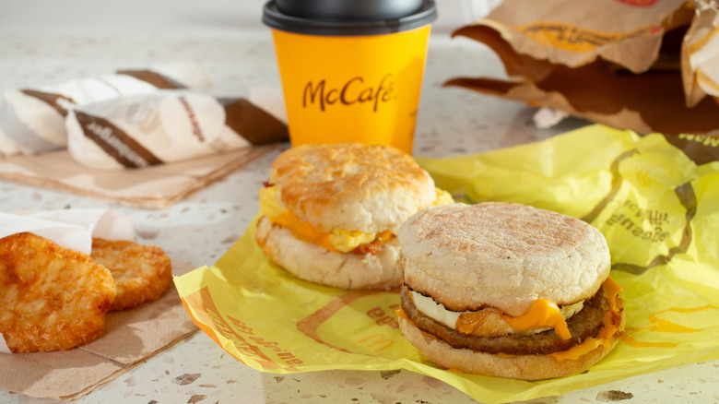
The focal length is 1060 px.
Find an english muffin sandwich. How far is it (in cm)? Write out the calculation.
Position in the image: (508, 291)
Opposite edges: (403, 267), (624, 320)
Size in pixels = √((624 - 403)² + (320 - 267)²) = 227 px
Real size ≈ 9.8 cm
Distance from the camera = focal length × real size / size in pixels = 1060 × 9.8 / 227 = 45.8 cm
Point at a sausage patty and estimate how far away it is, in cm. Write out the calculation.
Position in the image: (514, 342)
Opposite edges: (418, 327), (601, 327)
Size in pixels = 601 - 418 = 183 px
Real size ≈ 7.9 cm
Distance from the camera = focal length × real size / size in pixels = 1060 × 7.9 / 183 = 45.8 cm
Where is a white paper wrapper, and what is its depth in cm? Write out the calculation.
Position in the image: (172, 127)
Opposite edges: (69, 138), (283, 114)
Size in pixels = √((283 - 69)² + (138 - 114)²) = 215 px
Real size ≈ 14.3 cm
Distance from the camera = focal length × real size / size in pixels = 1060 × 14.3 / 215 = 70.5 cm
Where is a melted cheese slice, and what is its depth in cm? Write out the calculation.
Position in the image: (579, 347)
Opposite edges: (398, 315), (618, 326)
Size in pixels = √((618 - 398)² + (326 - 315)²) = 220 px
Real size ≈ 9.7 cm
Distance from the camera = focal length × real size / size in pixels = 1060 × 9.7 / 220 = 46.7 cm
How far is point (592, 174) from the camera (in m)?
0.604
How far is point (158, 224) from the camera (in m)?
0.624
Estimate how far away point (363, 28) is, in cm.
60.9
